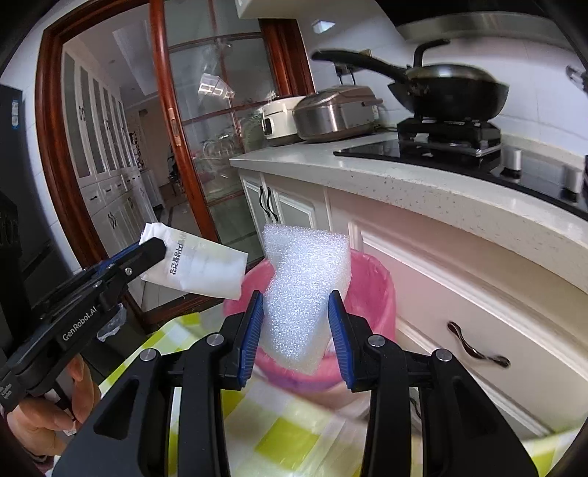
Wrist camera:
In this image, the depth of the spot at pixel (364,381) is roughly 64 millimetres.
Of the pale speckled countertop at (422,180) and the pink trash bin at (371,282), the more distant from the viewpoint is the pink trash bin.
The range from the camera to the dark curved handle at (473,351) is 217 millimetres.
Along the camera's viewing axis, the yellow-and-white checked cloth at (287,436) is 189 millimetres out.
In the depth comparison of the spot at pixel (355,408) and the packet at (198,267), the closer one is the packet at (198,267).
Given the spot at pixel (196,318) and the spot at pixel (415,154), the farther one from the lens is the spot at pixel (196,318).
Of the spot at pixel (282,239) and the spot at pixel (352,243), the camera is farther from the spot at pixel (352,243).
